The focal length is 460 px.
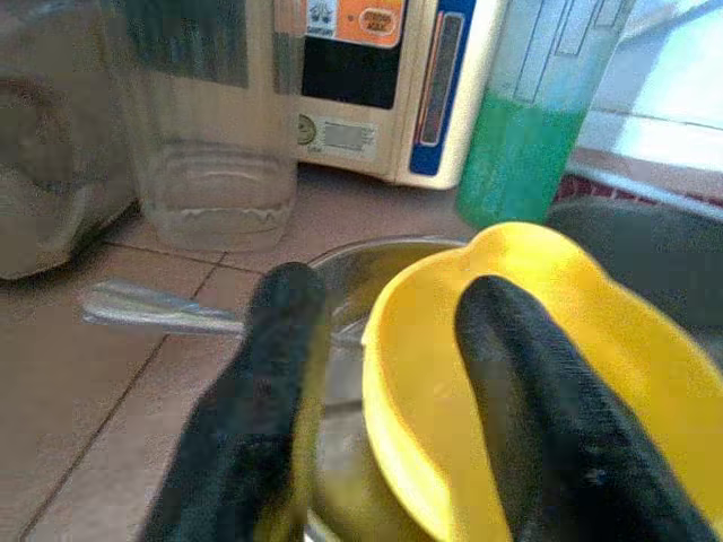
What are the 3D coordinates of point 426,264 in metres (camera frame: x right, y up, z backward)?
(0.021, 0.002, -0.159)

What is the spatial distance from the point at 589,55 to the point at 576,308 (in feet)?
0.445

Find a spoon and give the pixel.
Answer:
[148, 307]

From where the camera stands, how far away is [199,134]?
0.227 m

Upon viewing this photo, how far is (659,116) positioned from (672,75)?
0.036 metres

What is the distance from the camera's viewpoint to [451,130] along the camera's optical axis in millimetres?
261

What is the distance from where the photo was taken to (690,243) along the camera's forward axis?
0.379 m

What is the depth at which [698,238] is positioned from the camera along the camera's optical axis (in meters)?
0.376

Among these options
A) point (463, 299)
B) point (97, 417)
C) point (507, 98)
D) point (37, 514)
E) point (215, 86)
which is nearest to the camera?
point (463, 299)

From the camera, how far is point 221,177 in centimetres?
24.0

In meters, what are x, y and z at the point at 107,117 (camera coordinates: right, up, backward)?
(-0.119, 0.070, -0.206)

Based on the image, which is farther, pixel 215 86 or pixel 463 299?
pixel 215 86

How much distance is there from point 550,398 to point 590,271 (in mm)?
123

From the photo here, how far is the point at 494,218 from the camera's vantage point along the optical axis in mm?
286

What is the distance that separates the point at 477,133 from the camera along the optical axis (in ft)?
0.880

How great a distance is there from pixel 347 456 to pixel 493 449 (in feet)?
0.296

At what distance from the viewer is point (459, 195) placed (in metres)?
0.299

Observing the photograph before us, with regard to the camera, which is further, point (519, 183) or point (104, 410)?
point (519, 183)
